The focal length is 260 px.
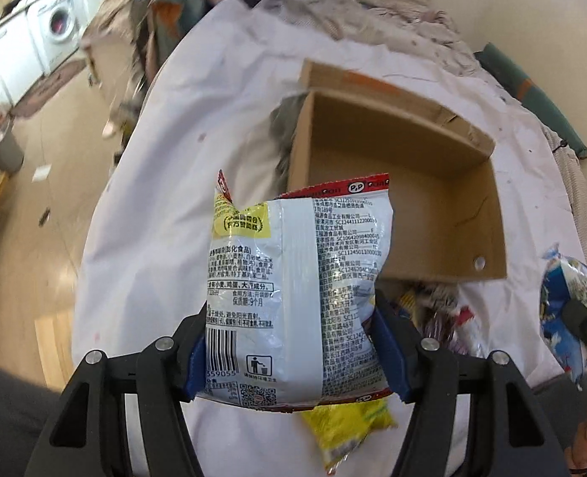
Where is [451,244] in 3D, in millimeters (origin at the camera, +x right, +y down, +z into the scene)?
(242, 12, 345)

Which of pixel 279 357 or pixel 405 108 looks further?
pixel 405 108

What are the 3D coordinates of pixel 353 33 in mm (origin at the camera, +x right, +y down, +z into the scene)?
(196, -671, 642)

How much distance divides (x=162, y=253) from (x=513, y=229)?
1.947 feet

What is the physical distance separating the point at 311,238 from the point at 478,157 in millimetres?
346

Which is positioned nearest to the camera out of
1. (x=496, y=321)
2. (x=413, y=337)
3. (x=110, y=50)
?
(x=413, y=337)

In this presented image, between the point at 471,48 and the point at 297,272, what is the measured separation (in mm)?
1906

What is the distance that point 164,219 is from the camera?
0.29m

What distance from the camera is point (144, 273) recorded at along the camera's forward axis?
0.25 metres

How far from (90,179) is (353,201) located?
114.7cm

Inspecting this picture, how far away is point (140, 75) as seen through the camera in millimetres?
474

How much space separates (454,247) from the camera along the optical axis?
0.34m

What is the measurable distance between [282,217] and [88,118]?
1530mm

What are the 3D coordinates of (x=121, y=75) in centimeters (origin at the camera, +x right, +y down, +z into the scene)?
(-46.8, -43.3, 48.1)

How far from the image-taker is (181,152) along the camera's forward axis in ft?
1.07

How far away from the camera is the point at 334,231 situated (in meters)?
0.10

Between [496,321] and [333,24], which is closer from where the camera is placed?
[496,321]

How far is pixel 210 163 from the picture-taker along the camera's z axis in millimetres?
329

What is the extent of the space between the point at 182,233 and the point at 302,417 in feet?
0.79

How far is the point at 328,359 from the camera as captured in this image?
0.08m

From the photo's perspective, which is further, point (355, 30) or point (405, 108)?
point (355, 30)

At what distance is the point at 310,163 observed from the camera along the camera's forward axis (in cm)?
33.1

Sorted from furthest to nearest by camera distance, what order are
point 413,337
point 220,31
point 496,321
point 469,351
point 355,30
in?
point 355,30 → point 220,31 → point 496,321 → point 469,351 → point 413,337
